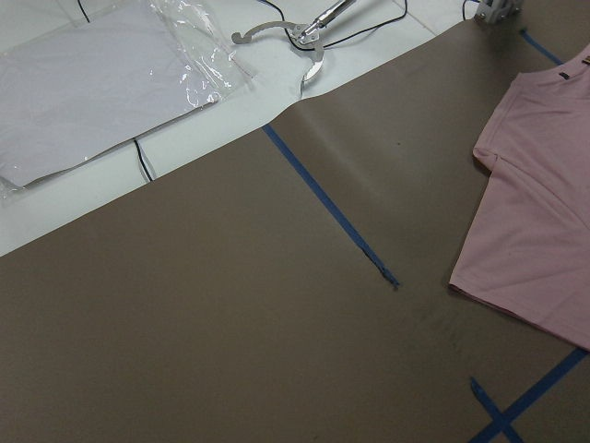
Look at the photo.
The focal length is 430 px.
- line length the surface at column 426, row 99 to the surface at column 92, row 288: 45.5 cm.
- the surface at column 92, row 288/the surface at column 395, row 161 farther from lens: The surface at column 395, row 161.
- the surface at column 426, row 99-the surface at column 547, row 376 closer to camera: The surface at column 547, row 376.
